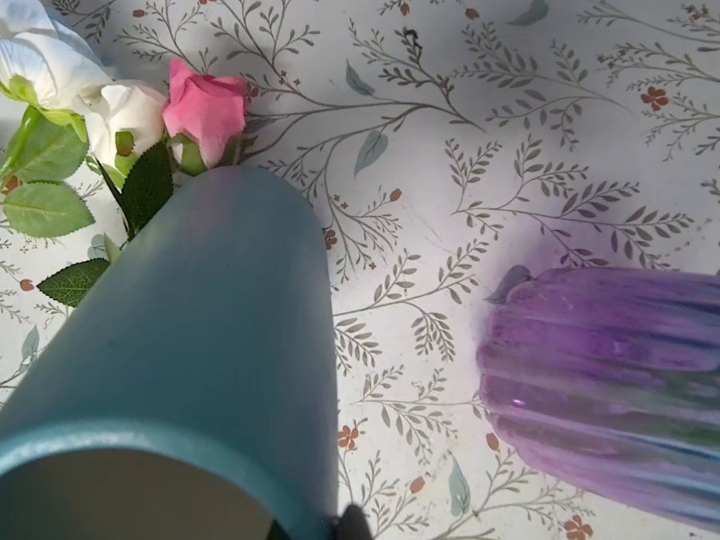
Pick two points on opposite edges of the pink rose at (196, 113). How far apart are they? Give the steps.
Physical size ≈ 4.4 cm
Opposite edges: (167, 105), (243, 128)
Apparent size = √((243 − 167)² + (128 − 105)²) = 79 px
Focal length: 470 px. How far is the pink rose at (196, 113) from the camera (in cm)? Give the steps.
Depth = focal length × physical size / apparent size = 470 × 4.4 / 79 = 26.2 cm
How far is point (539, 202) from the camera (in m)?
0.292
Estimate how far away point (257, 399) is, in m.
0.088
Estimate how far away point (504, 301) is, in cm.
28.6
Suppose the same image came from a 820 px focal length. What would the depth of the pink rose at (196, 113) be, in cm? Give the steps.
Depth = focal length × physical size / apparent size = 820 × 4.4 / 79 = 45.7 cm
